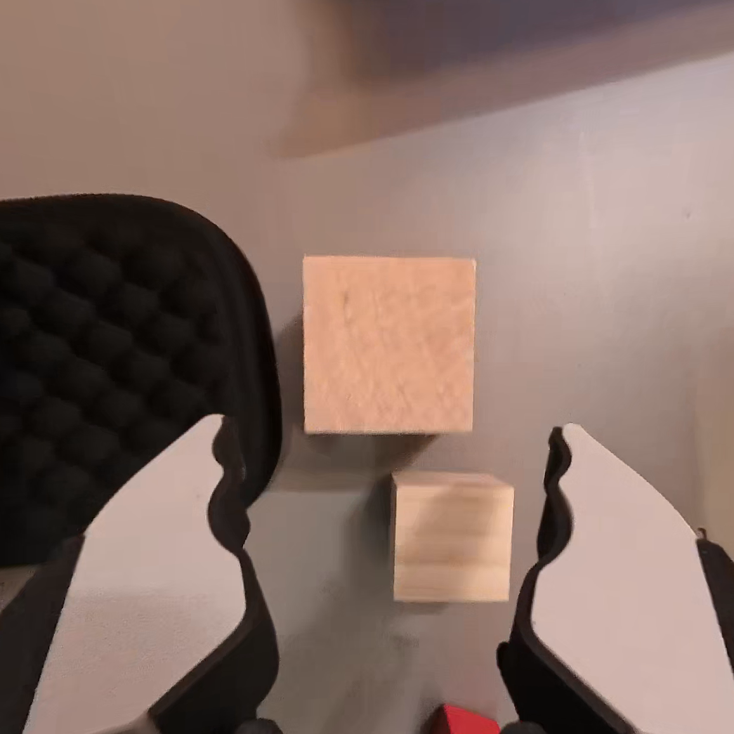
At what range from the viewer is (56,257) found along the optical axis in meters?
0.189

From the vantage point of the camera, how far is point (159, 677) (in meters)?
0.060

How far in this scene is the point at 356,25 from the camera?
0.216m

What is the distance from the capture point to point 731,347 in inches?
7.99

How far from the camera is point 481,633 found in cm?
19.2

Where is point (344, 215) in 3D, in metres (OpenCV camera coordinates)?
(-0.007, -0.053, 0.209)

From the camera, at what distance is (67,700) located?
0.058m

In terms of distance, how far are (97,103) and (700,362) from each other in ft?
0.819

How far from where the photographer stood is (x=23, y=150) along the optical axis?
0.211 metres

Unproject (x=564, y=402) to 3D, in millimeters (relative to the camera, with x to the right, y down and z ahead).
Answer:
(80, 17, 201)

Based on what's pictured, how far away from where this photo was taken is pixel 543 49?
215 millimetres

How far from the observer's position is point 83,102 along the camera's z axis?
0.213m

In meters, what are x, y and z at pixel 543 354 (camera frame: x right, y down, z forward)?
(0.071, -0.002, 0.203)
